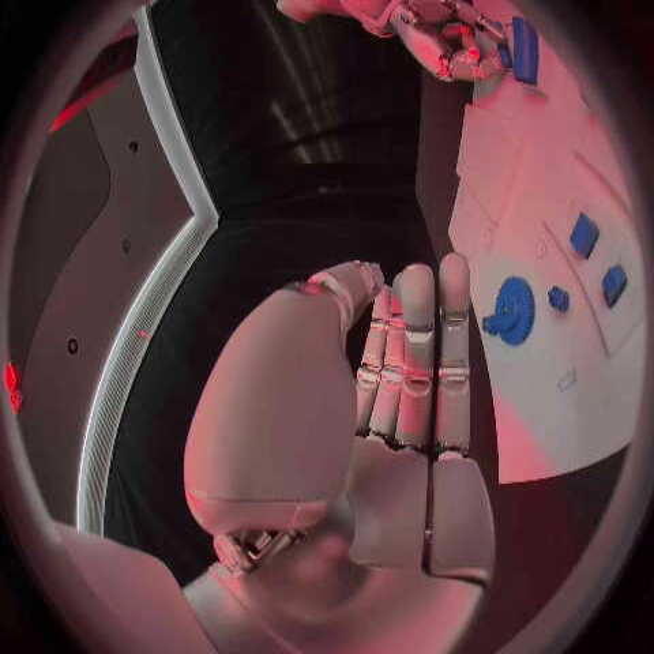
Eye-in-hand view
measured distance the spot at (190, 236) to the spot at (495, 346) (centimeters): 175
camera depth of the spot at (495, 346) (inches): 7
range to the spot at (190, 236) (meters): 1.16
